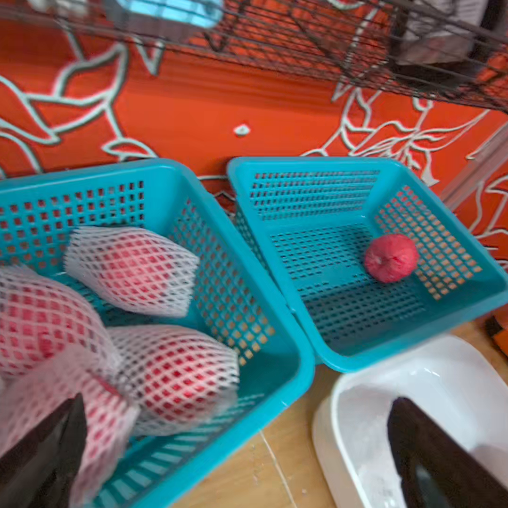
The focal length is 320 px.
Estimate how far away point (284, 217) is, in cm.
50.1
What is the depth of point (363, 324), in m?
0.435
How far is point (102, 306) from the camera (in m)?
0.339
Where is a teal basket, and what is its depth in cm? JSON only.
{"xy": [317, 206], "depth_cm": 52.4}
